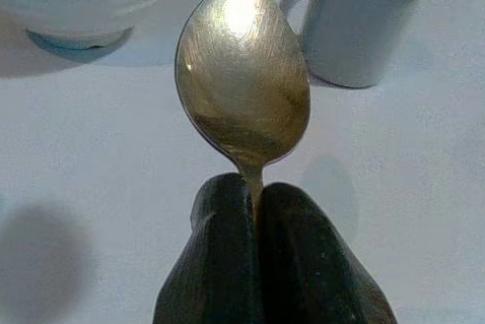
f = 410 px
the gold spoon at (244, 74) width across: 4.8cm
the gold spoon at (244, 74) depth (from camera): 11.6cm
